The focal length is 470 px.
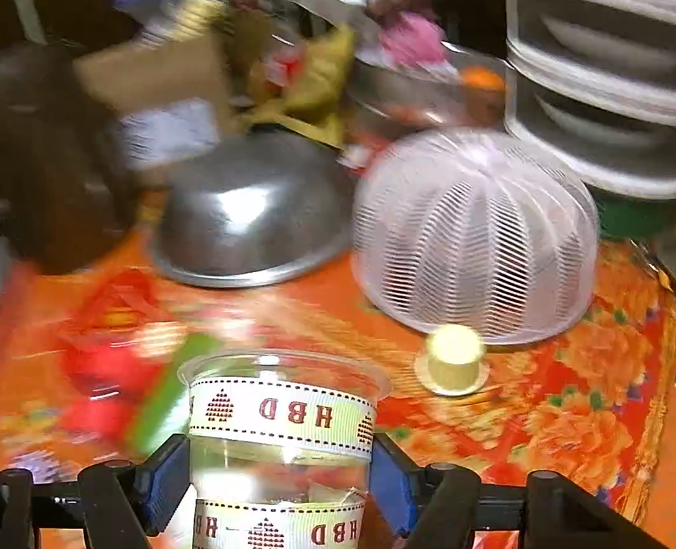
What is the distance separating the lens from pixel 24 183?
42.9 centimetres

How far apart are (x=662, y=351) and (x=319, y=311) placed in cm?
30.6

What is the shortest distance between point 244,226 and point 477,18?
35.81 inches

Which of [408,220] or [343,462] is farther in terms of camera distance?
[408,220]

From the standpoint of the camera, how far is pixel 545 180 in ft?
1.15

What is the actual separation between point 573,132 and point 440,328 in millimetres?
300

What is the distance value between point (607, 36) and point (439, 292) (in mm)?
316

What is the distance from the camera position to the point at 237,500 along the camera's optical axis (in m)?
0.10

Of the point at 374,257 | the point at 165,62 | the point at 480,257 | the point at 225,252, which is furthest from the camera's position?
the point at 165,62

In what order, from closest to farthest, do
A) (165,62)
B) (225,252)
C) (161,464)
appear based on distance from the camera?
(161,464)
(225,252)
(165,62)

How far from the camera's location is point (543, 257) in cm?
32.6

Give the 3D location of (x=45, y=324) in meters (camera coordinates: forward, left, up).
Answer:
(0.423, 0.305, -0.045)

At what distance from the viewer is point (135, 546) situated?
58 mm

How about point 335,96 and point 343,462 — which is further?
point 335,96

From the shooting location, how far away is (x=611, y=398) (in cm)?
30.4

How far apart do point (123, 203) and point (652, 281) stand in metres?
0.58

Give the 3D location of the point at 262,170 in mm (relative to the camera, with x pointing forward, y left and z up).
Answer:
(464, 74, 106)

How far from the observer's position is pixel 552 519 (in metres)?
0.07

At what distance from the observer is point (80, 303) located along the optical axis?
44.3cm

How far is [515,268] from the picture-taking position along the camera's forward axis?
0.32 m

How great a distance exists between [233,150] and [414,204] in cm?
24.1

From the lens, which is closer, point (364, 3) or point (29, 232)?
point (29, 232)

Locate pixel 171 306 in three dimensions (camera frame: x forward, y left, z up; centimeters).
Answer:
(42.2, 15.6, -2.9)
